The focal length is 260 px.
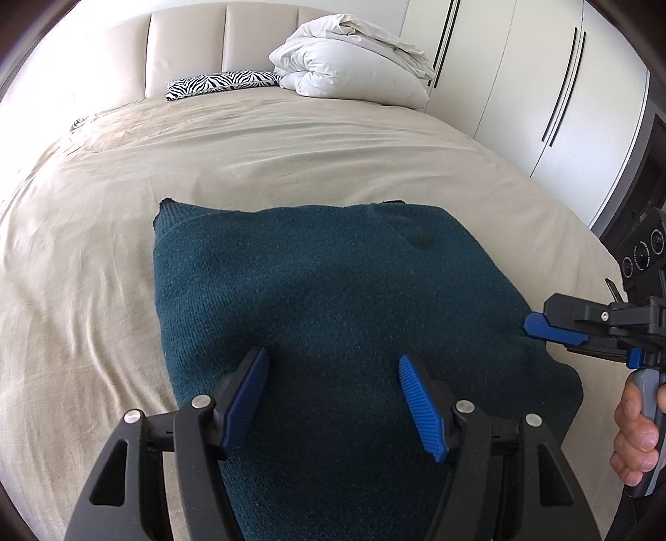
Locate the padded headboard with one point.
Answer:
(187, 46)

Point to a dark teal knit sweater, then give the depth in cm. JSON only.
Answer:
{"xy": [316, 300], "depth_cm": 12.3}

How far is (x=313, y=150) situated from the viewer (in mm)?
332

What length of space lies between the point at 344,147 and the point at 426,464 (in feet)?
1.336

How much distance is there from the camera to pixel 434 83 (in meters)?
1.225

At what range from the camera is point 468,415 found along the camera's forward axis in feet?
0.206

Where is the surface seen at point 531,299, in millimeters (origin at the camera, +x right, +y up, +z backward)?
(214, -13, -211)

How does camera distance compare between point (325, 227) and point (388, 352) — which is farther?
point (325, 227)

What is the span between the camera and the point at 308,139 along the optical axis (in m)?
0.367

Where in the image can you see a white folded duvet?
(354, 58)

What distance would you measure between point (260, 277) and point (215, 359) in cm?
4.7

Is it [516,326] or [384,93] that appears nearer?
[516,326]

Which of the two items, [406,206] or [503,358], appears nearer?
[503,358]

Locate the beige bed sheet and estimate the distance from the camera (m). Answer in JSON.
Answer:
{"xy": [208, 158], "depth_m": 0.277}

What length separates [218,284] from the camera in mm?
118

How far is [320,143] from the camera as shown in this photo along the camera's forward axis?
36.0 centimetres

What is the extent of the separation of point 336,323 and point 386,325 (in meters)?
0.025

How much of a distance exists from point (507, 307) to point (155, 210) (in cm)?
30.7

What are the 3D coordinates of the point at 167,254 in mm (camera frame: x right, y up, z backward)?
(-101, 20, -130)

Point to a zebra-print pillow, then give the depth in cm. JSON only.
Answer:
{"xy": [221, 83], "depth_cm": 78.5}

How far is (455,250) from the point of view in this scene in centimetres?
17.3

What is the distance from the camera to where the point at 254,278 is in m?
0.123
